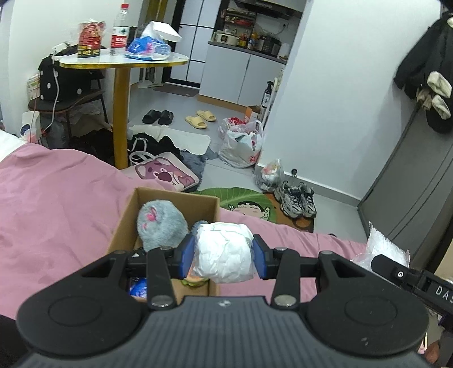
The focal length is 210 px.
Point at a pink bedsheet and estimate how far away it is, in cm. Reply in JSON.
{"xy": [51, 198], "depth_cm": 35.8}
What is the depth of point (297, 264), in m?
0.084
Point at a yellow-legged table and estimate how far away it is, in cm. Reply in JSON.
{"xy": [122, 113], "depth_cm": 83.3}
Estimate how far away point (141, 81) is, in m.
2.424
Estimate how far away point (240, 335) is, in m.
0.046
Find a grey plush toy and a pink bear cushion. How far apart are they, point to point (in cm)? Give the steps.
Grey plush toy: pixel (161, 223), depth ≈ 31.9 cm
Pink bear cushion: pixel (164, 172), depth ≈ 106.6 cm
Gap in the image plane ≈ 25.0 cm
Depth gap = 106.6 − 31.9 = 74.7 cm
Distance = √(gap in the image plane² + depth gap²) = √(25.0² + 74.7²) = 78.8 cm
